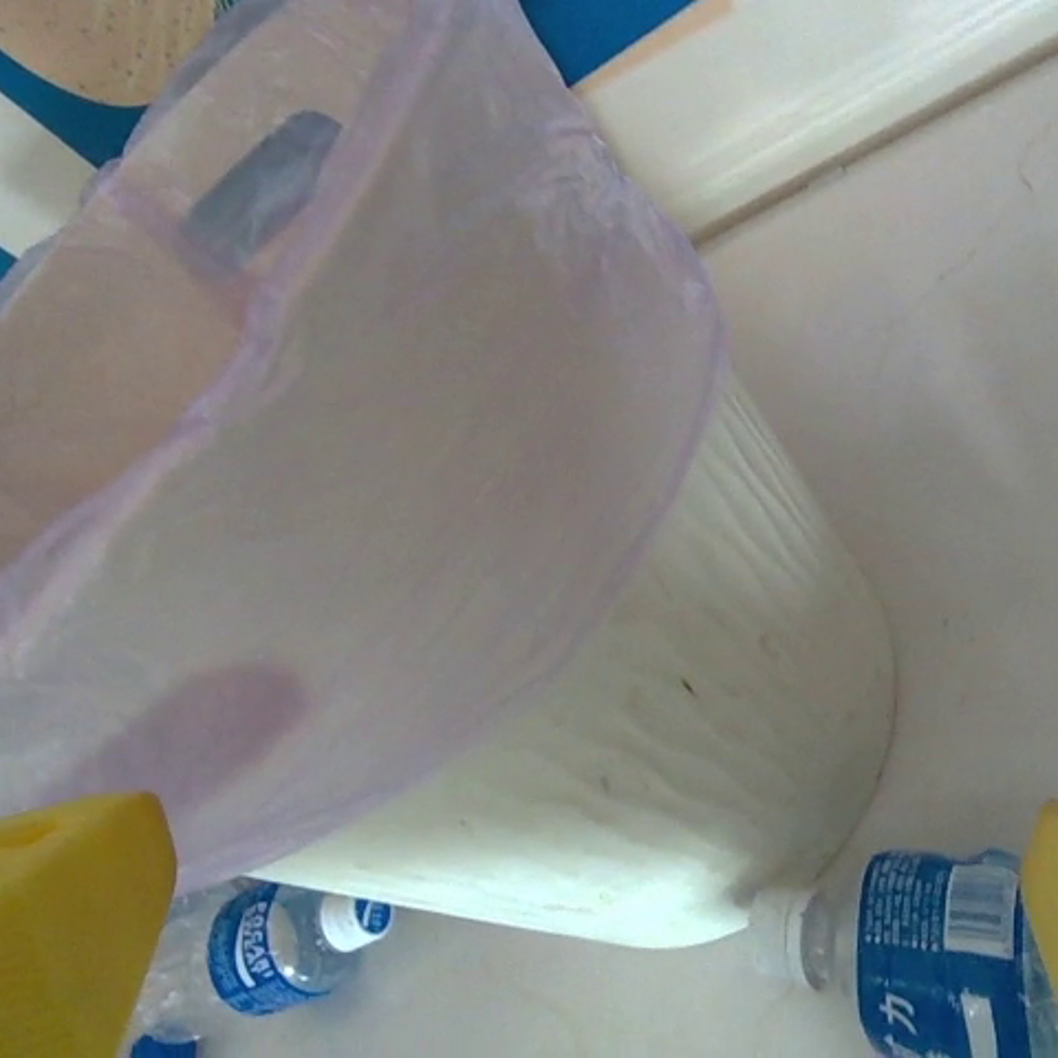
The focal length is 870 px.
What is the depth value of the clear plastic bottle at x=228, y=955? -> 426 millimetres.
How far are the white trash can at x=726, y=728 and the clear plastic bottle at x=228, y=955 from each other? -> 318 millimetres.
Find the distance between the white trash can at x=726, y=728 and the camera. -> 254 millimetres.
